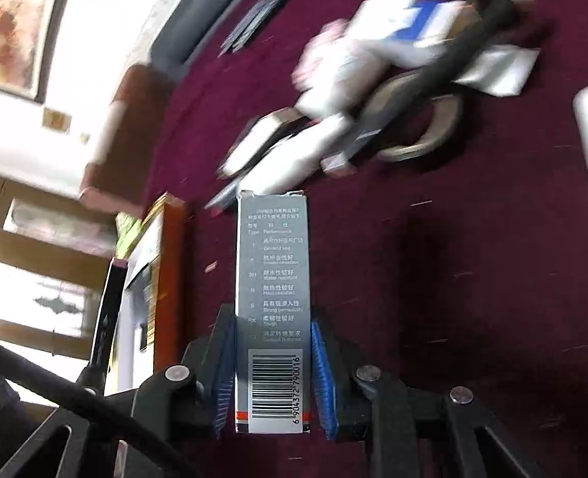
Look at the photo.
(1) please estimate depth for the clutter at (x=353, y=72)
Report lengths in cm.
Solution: Its depth is about 16.9 cm.
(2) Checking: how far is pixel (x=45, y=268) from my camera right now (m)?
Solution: The depth is 2.266 m.
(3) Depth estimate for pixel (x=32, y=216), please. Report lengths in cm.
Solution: 227.4 cm.
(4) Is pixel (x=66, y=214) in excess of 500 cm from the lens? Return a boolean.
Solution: False
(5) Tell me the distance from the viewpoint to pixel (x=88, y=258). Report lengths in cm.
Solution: Close to 259.9 cm.
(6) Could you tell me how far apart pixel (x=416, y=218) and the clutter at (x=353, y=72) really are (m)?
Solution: ~0.096 m
